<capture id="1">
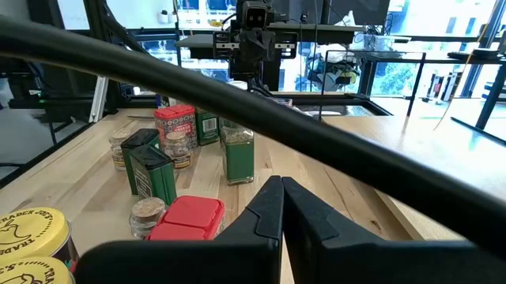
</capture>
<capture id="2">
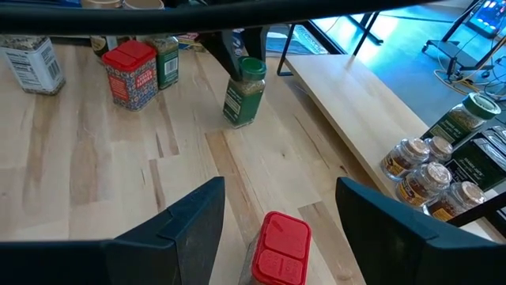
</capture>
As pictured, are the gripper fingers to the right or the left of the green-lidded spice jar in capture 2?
Left.
